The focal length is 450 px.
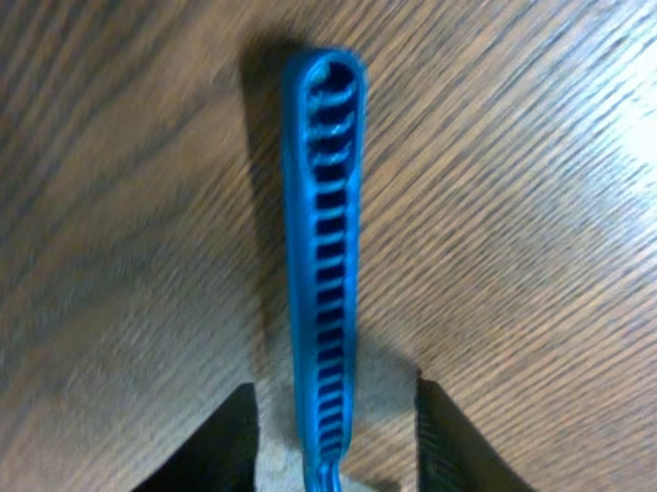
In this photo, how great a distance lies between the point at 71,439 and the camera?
11.7 cm

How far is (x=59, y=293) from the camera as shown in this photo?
0.095m

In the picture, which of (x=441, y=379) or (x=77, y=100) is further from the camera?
(x=441, y=379)

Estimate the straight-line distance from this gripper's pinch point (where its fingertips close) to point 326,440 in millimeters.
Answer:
13

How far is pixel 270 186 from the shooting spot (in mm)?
80

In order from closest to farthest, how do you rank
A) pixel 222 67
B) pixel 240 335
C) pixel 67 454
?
1. pixel 222 67
2. pixel 240 335
3. pixel 67 454

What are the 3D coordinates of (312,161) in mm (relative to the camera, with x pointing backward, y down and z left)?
(-70, -13, 2)

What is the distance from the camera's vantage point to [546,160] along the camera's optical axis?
7.5cm

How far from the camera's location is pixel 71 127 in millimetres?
78

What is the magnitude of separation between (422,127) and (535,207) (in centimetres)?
2.5

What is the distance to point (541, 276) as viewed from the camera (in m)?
0.085

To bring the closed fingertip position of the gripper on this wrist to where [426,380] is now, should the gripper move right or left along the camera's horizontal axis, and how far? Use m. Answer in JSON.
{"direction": "right", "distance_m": 0.022}

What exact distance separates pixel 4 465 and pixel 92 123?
0.108 meters

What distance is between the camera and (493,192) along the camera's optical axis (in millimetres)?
78

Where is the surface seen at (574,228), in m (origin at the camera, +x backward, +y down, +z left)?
(-0.080, -0.003, -0.044)

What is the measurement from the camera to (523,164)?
0.075 metres

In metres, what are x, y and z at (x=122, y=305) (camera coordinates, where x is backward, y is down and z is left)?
(-0.095, 0.013, 0.044)

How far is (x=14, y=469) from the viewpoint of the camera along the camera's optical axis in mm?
125

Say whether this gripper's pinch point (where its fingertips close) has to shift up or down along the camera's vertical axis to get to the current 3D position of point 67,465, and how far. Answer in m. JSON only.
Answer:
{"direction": "down", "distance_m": 0.027}

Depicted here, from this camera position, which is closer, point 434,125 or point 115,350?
point 434,125

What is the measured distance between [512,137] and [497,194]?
0.010m

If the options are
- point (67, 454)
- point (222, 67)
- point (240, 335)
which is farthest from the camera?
point (67, 454)

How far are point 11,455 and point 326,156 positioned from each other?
125mm

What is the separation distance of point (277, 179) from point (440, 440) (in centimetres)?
5.2

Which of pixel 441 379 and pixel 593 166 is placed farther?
pixel 441 379

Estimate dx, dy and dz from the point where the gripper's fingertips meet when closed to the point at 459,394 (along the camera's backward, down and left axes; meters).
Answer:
(-0.005, -0.001, -0.030)
